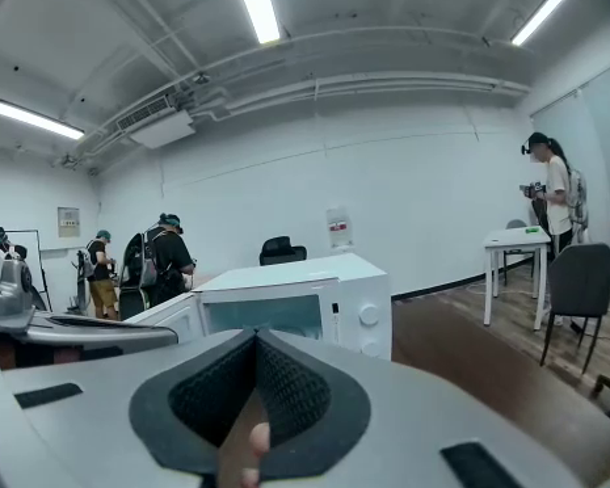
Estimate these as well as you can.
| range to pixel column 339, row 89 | 203cm |
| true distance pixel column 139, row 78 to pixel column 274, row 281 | 313cm |
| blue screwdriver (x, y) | blue screwdriver not visible |
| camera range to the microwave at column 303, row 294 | 42cm |
